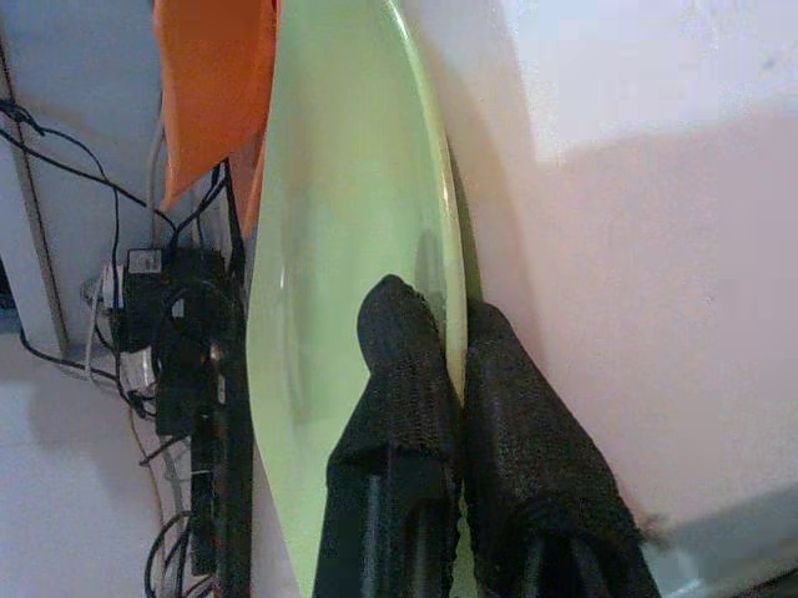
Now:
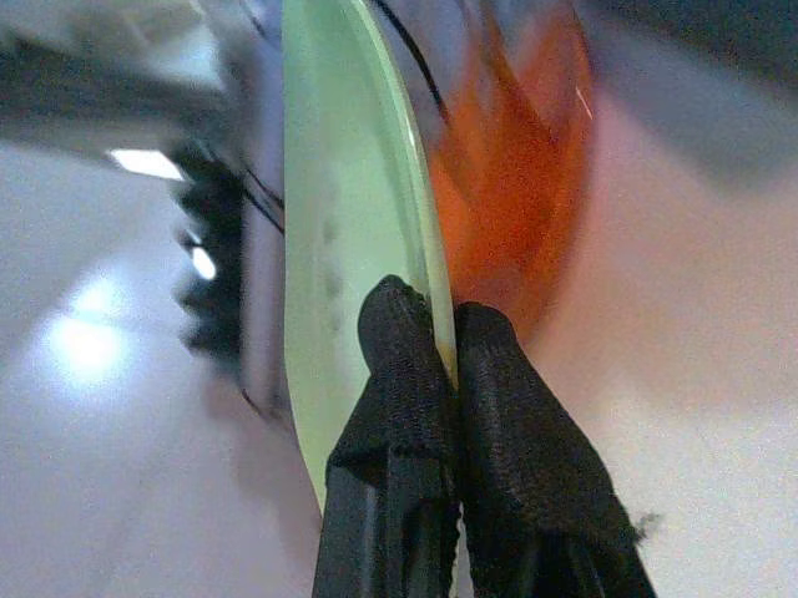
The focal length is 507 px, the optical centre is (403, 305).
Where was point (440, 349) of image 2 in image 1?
on the gripper
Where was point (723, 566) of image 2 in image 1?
hidden
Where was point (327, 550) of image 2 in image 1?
on the gripper
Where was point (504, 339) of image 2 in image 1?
on the gripper
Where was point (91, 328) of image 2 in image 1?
out of view
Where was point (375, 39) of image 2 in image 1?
moved
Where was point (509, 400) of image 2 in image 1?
on the gripper
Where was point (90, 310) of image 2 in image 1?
out of view
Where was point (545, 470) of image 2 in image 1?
on the gripper
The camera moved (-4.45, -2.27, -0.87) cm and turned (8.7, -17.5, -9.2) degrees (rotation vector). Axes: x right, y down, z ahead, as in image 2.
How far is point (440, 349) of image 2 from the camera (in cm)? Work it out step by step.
In image 1: it moves with the camera, so can't triangulate
Depth by eye: about 7.9 cm
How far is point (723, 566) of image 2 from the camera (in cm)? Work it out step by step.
In image 1: hidden, so can't triangulate
Depth by eye: about 14.1 cm
